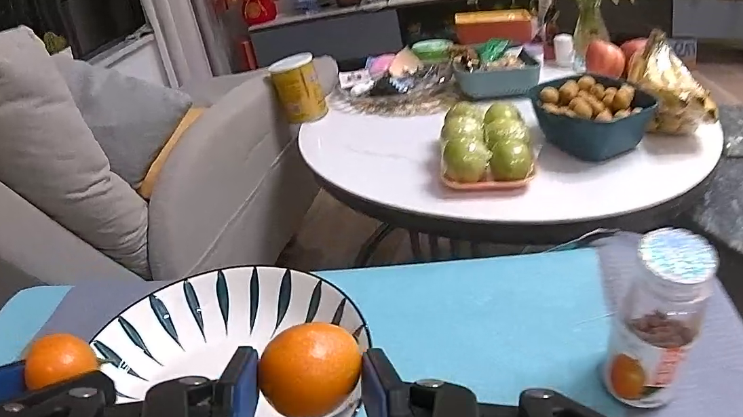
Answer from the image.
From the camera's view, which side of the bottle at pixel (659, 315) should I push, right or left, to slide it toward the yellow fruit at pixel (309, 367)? right
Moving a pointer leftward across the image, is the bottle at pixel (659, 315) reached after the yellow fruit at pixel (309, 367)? no
